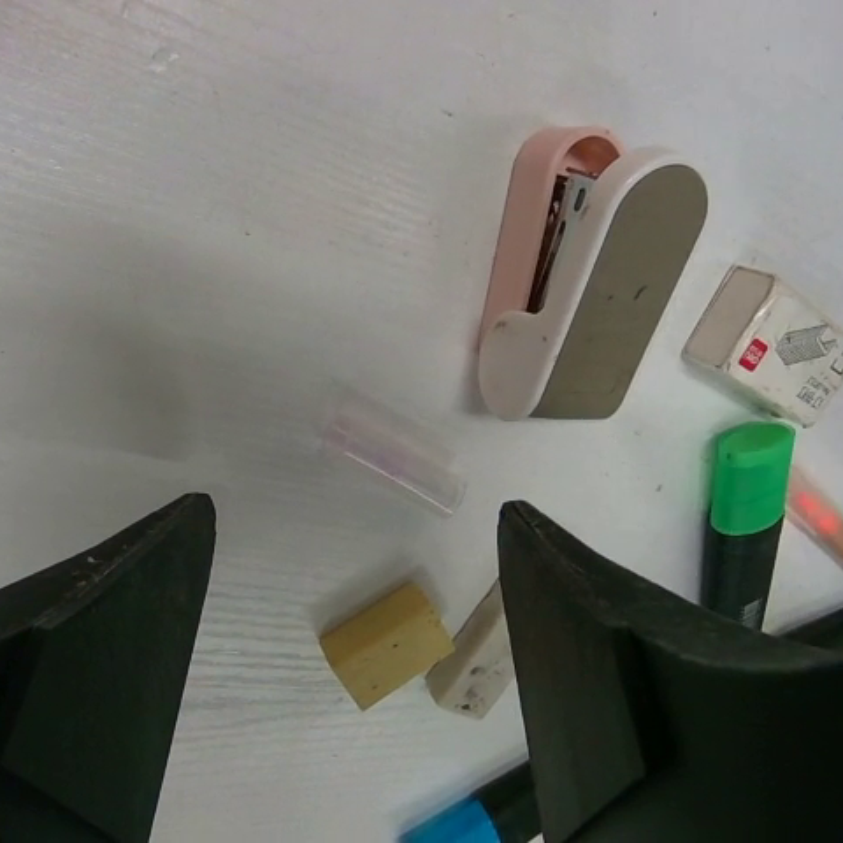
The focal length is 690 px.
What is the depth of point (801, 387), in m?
0.204
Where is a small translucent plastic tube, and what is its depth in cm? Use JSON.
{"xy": [371, 434], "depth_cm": 17.2}
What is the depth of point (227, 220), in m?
0.140
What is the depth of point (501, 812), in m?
0.237
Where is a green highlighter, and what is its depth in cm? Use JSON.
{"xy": [757, 448], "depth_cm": 21.1}
